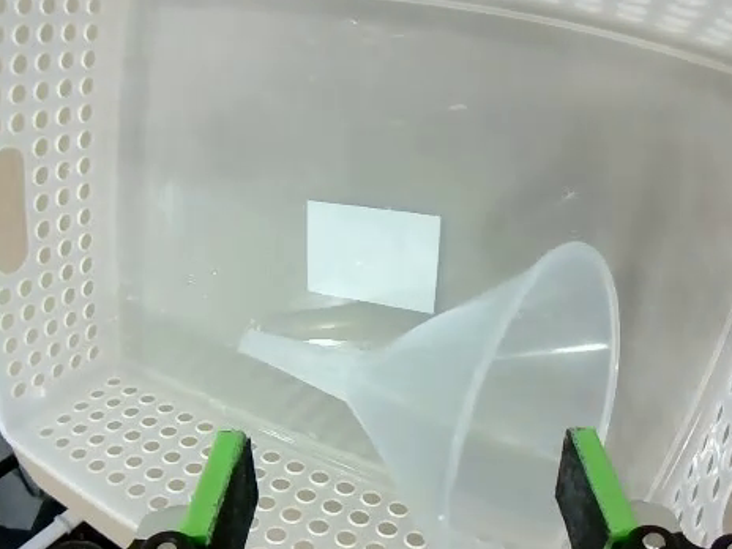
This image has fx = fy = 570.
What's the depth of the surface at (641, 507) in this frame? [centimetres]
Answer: approximately 10.0 cm
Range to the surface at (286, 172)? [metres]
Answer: approximately 0.214 m
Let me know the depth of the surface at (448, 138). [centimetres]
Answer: approximately 18.5 cm
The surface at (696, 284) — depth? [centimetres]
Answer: approximately 16.4 cm
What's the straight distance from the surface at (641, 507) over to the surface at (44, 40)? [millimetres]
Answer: approximately 246 mm
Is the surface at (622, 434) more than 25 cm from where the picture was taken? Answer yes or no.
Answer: no
